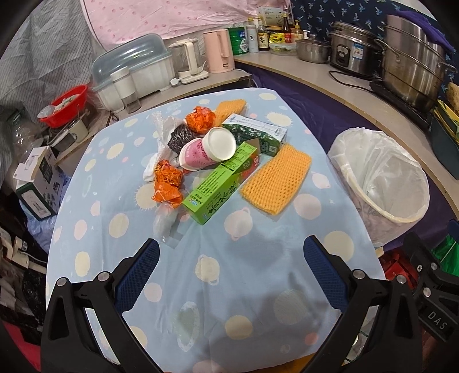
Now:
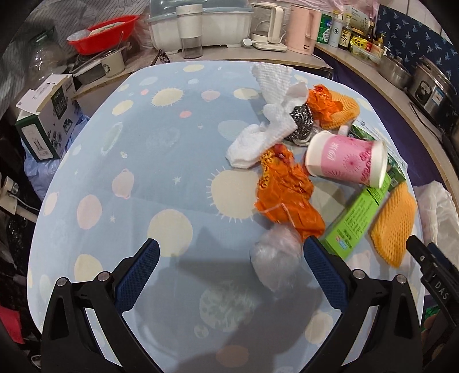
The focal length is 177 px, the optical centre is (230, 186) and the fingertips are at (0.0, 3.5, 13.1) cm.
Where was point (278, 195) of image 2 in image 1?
[157, 187]
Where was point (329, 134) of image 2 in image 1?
[193, 140]
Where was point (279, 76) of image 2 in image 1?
[158, 119]
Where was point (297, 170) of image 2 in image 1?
[164, 170]
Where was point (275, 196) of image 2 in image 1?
[156, 188]
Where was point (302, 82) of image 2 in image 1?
[169, 117]
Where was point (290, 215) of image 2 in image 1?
[162, 195]
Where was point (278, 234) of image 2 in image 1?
[161, 208]
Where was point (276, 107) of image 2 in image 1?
[159, 139]
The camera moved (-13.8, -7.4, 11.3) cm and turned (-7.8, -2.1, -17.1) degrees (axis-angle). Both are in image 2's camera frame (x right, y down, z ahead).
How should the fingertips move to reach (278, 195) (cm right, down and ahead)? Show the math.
Same point in image 1: (157, 187)
Lens distortion: too large to triangulate
Depth by eye ≈ 15.0 cm
Right of the camera = (x − centre x) × depth / focal length = (278 − 230) × 15.0 / 177 = 4.1 cm
Down from the camera = (y − centre y) × depth / focal length = (195 − 186) × 15.0 / 177 = 0.8 cm
From the fingertips = (right, down, depth) − fingertips = (4.1, 0.8, 15.0) − (0.0, 3.5, 13.1) = (4.1, -2.7, 1.9) cm
Would closing now pinch that exact spot? no
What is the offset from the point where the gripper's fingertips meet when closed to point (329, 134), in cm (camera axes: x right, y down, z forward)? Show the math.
Same point in image 1: (193, 140)
Lens distortion: too large to triangulate
Depth by eye ≈ 17.7 cm
Right of the camera ≈ 11.6 cm
Down from the camera ≈ -6.1 cm
From the fingertips = (right, down, depth) − fingertips = (11.6, -6.1, 17.7) − (0.0, 3.5, 13.1) = (11.6, -9.6, 4.6) cm
Would closing now pinch that exact spot? no
